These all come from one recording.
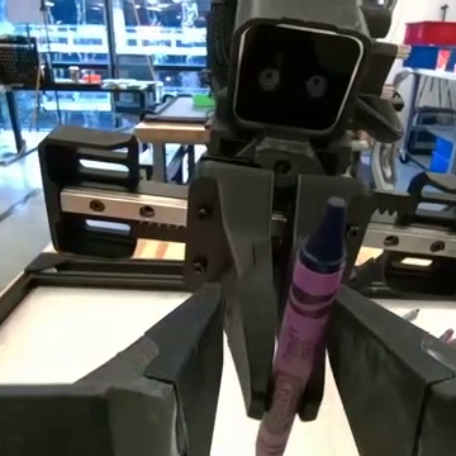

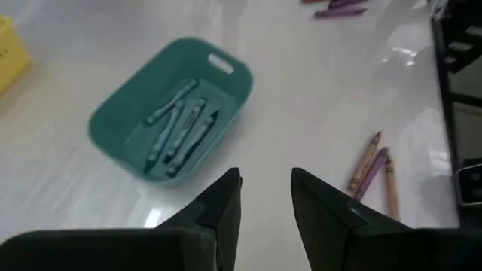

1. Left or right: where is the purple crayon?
right
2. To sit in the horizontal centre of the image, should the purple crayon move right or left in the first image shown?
left
